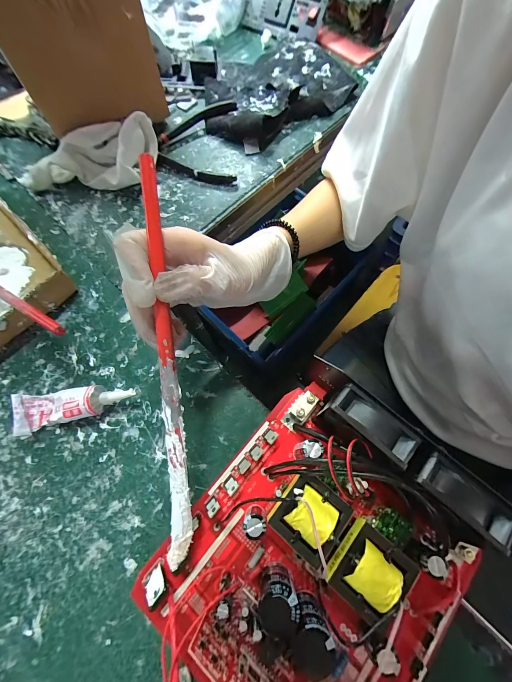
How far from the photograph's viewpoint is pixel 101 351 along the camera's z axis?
0.884 ft

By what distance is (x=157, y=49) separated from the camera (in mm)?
382

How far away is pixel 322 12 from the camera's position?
0.371 metres

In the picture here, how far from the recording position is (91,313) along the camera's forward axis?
11.16 inches

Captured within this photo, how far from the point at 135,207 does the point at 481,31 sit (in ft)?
1.020

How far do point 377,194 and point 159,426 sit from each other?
27.3 cm

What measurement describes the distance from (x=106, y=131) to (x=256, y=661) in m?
0.482

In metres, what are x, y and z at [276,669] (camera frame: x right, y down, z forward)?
(0.013, 0.220, 0.189)

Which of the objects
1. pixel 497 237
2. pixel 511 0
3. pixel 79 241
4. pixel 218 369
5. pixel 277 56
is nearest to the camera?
pixel 511 0

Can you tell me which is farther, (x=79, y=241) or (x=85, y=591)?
(x=79, y=241)

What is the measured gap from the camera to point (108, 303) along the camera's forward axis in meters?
0.287

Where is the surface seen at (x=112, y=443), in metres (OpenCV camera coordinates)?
(-0.123, 0.088, 0.241)

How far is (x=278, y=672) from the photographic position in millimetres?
188

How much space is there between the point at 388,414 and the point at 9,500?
0.297 meters

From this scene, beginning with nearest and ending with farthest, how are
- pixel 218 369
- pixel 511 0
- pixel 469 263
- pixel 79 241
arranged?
pixel 511 0 < pixel 469 263 < pixel 218 369 < pixel 79 241

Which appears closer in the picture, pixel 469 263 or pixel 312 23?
pixel 469 263

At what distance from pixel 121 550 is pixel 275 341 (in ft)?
2.055

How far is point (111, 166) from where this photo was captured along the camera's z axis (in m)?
0.324

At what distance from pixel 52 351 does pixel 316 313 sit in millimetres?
684

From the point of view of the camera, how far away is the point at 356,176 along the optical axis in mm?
280

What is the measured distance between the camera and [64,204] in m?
0.323

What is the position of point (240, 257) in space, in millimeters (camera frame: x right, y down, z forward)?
(-12, -65, 217)
